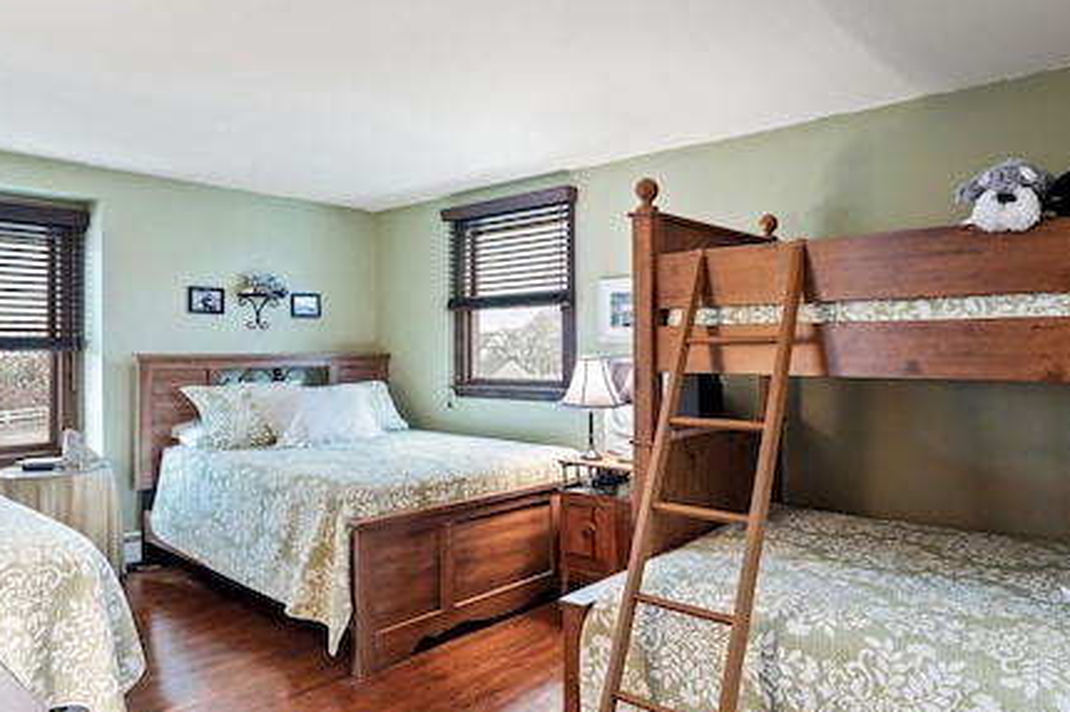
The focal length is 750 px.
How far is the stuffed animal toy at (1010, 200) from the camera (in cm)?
187.4
